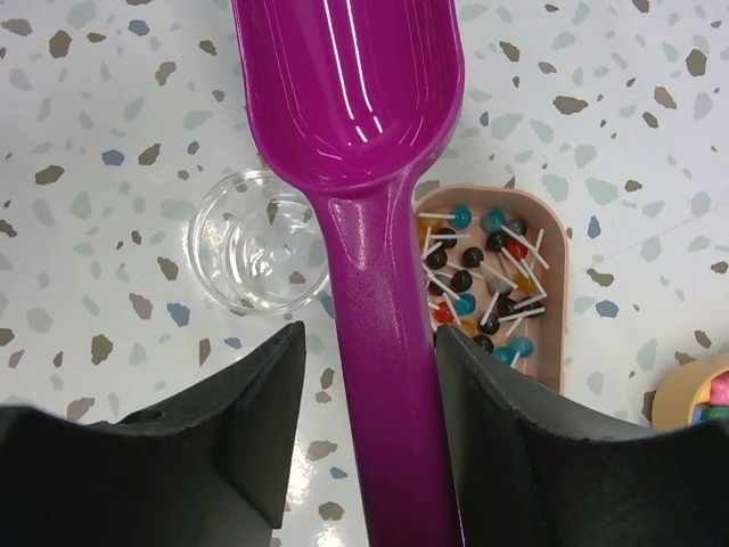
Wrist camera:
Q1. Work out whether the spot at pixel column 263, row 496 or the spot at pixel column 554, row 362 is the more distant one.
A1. the spot at pixel column 554, row 362

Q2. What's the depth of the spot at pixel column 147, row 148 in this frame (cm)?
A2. 31.4 centimeters

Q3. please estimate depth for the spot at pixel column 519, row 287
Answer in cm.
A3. 29.5 centimeters

